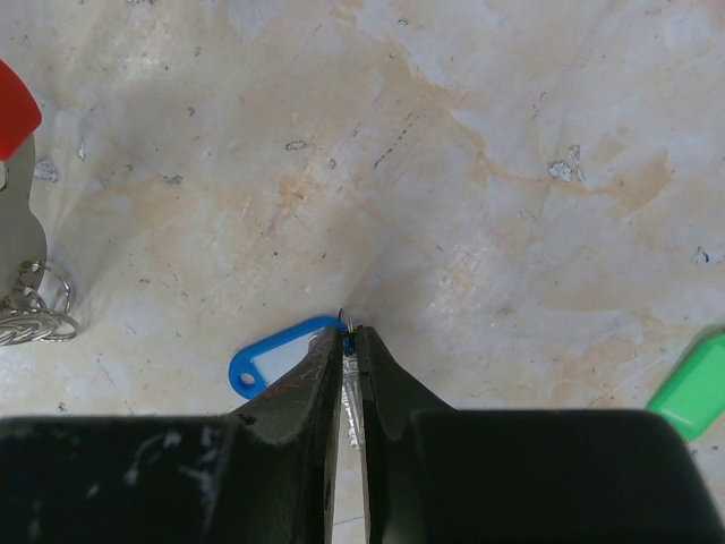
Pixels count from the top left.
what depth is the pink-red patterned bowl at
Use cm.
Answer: No pink-red patterned bowl in this image
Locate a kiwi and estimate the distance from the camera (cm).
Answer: Not visible
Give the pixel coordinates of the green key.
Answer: (691, 385)
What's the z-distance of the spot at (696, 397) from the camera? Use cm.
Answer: Approx. 15.7cm
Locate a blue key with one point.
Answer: (272, 362)
